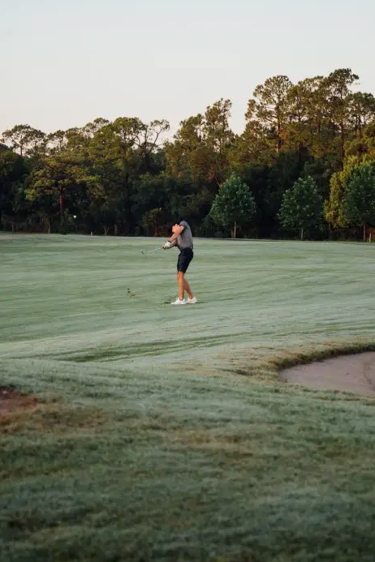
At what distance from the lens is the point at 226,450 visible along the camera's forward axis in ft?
17.5

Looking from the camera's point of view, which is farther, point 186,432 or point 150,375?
point 150,375

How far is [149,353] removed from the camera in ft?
36.9

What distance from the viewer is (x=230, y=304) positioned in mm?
18951

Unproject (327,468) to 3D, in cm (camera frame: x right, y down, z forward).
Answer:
(90, 120, 509)

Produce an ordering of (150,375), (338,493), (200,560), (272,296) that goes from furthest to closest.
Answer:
(272,296) → (150,375) → (338,493) → (200,560)

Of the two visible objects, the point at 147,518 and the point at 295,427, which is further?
the point at 295,427

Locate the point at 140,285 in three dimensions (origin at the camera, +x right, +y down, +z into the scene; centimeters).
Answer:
(-150, 13, 2500)

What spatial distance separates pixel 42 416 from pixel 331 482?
2.28 meters

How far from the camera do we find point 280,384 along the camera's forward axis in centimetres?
853

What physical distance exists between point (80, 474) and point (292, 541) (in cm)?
141

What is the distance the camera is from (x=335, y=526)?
13.7 feet

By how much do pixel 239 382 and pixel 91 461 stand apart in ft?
11.5

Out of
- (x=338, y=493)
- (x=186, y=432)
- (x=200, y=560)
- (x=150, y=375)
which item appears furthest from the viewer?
(x=150, y=375)

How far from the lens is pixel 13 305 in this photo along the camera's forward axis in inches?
759

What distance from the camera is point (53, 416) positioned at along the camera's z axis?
5.96 metres

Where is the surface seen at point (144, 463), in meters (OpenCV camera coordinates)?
(-0.28, 1.15, 4.99)

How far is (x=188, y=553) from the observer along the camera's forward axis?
3857 millimetres

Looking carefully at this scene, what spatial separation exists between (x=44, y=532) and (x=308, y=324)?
11.0 m

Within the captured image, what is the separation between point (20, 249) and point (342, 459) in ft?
175

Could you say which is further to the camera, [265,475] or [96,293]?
[96,293]

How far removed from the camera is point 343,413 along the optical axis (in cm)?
678

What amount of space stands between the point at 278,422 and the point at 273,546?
2259 mm
